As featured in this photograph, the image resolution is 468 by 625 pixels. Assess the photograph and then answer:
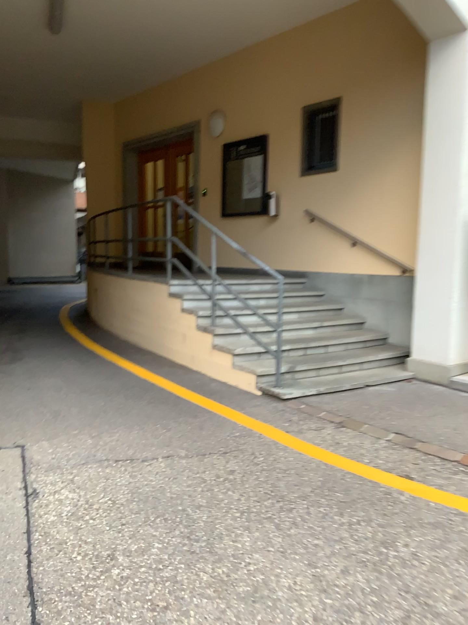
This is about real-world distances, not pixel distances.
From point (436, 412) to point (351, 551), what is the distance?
213cm

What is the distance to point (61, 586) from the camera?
205 cm

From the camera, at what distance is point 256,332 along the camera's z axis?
4.82 metres

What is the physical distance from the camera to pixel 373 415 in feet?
13.4

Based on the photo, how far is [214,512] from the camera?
261 centimetres

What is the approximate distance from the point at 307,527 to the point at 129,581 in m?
0.89

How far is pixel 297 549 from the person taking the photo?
2336 millimetres

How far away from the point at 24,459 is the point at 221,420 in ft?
4.67

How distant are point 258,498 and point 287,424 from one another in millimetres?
1121

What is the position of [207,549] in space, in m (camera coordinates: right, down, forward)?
(-0.12, 1.09, 2.31)

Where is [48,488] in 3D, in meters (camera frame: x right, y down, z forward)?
(-0.98, 0.97, 2.75)

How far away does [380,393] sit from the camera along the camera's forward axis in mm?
4602

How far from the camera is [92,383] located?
459 centimetres

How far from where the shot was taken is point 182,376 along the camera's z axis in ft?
16.1

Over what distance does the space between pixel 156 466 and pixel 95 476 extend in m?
0.36

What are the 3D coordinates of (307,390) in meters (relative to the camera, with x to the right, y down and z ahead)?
(0.65, 0.74, 4.51)

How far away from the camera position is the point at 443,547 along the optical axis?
7.84 feet
